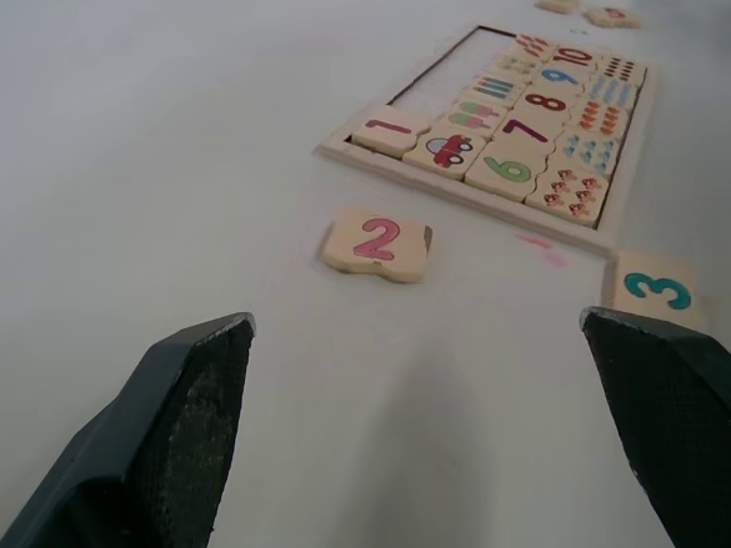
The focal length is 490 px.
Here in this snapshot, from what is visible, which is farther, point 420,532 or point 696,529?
point 420,532

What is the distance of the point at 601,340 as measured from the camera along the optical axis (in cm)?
9.4

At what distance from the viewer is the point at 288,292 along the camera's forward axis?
0.502 ft

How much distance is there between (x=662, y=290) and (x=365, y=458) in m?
0.115

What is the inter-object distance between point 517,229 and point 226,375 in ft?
0.431

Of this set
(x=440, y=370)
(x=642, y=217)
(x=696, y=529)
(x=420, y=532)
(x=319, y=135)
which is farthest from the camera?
(x=319, y=135)

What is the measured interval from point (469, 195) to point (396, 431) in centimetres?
10.6

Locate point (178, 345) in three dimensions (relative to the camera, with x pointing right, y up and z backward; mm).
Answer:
(-28, -11, -75)

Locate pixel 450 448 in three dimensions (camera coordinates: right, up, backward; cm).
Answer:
(2.1, -4.3, -12.1)

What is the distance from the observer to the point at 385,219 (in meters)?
0.180

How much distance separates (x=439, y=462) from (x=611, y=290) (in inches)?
3.50

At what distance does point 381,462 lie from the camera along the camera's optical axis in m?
0.117

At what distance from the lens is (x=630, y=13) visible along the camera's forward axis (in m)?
0.375

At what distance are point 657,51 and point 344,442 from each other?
1.153 ft

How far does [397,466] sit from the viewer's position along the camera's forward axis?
117 millimetres

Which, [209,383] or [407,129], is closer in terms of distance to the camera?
[209,383]

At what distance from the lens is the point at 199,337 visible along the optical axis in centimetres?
7.9

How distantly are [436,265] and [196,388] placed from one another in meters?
0.108

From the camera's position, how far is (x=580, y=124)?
23.7cm

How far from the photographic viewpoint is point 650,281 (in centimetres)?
16.4

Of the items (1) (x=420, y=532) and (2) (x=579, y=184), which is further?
(2) (x=579, y=184)

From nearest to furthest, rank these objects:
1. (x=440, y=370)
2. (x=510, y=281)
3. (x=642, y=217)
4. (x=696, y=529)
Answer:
(x=696, y=529), (x=440, y=370), (x=510, y=281), (x=642, y=217)

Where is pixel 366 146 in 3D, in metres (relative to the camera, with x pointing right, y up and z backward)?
(0.001, 0.056, -0.216)
